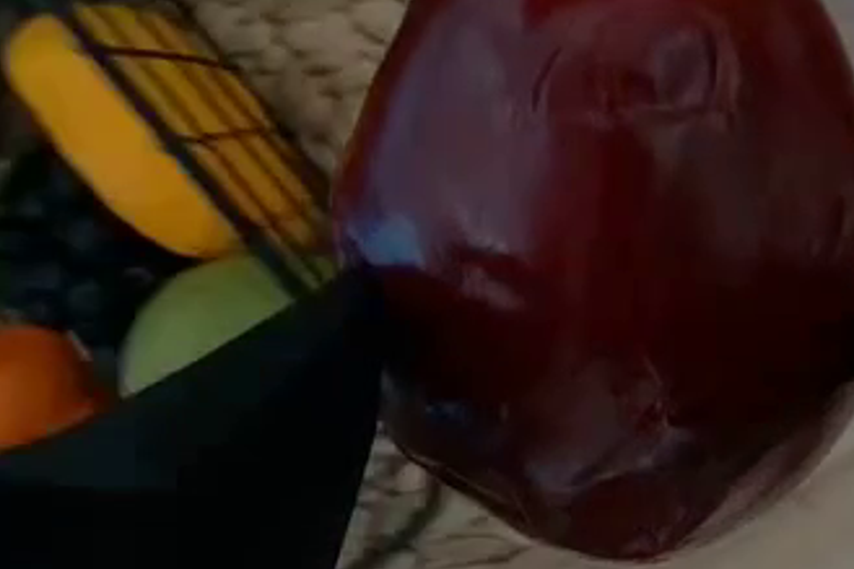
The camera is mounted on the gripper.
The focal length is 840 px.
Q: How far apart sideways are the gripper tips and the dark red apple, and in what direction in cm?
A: Probably 0.4 cm left.
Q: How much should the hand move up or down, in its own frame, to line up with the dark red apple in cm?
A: About 2.1 cm up.
